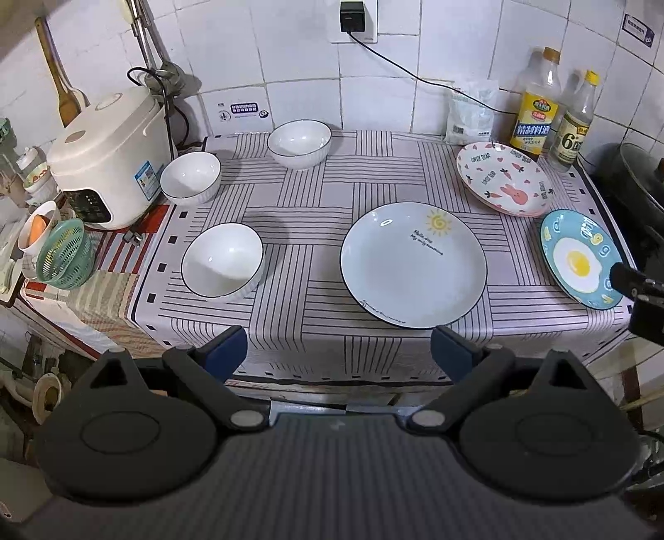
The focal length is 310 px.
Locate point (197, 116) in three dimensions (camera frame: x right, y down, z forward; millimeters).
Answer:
(-312, -322, 599)

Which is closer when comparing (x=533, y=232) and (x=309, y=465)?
(x=309, y=465)

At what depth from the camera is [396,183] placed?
1.741ft

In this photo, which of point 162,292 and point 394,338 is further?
point 162,292

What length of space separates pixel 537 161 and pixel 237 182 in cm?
64.1

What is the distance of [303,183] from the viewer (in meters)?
0.54

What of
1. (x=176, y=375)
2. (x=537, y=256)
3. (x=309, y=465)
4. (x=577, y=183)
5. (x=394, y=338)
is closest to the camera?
(x=309, y=465)

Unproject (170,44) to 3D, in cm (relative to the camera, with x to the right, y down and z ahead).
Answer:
(-33.2, -43.0, 44.7)

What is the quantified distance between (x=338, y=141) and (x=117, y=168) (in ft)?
1.41

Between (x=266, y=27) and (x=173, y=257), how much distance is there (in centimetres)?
44.3

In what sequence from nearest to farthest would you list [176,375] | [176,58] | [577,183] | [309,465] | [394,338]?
[309,465] → [176,375] → [394,338] → [176,58] → [577,183]

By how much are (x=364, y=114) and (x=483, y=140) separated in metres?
0.25

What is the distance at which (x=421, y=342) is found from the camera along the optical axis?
0.39 metres

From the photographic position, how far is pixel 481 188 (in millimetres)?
511

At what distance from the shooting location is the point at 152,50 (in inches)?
17.59

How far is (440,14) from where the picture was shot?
396mm

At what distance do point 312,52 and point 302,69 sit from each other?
4.4cm

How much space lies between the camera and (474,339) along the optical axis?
0.38 metres

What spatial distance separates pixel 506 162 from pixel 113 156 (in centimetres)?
72.7

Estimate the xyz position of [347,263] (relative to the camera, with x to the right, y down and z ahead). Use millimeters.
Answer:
(17, 7, 430)

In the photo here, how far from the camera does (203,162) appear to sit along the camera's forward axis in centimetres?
52.7

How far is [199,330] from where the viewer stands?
405 mm

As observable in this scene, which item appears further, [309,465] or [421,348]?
[421,348]
